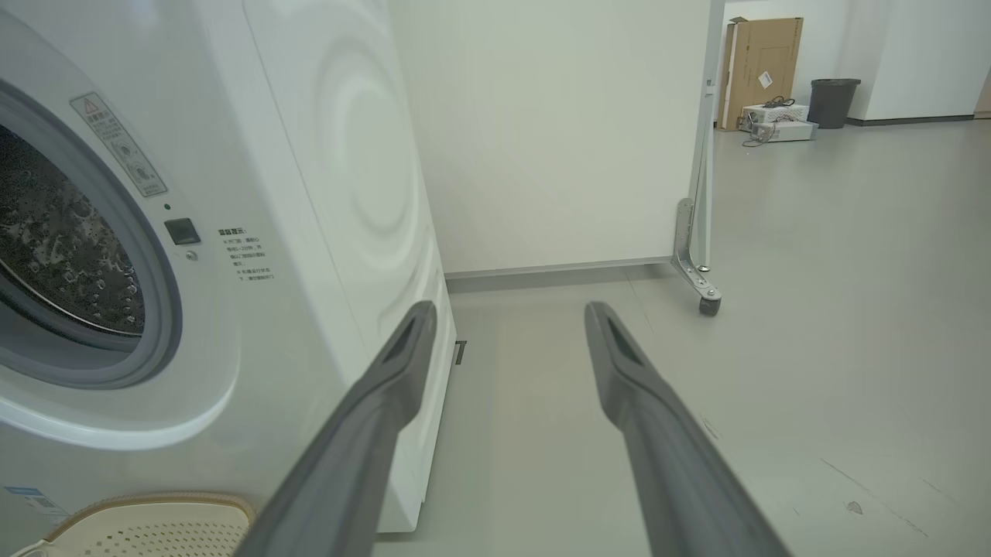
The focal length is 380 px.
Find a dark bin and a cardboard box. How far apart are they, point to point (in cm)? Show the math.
Dark bin: at (832, 100), depth: about 260.5 cm
Cardboard box: at (762, 65), depth: about 272.3 cm
Difference across the image: about 55.1 cm
Depth difference = 272.3 - 260.5 = 11.8 cm
Total distance = sqrt(difference across the image^2 + depth difference^2) = sqrt(55.1^2 + 11.8^2) = 56.3 cm
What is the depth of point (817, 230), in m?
1.18
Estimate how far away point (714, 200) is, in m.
1.59
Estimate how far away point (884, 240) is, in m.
1.05
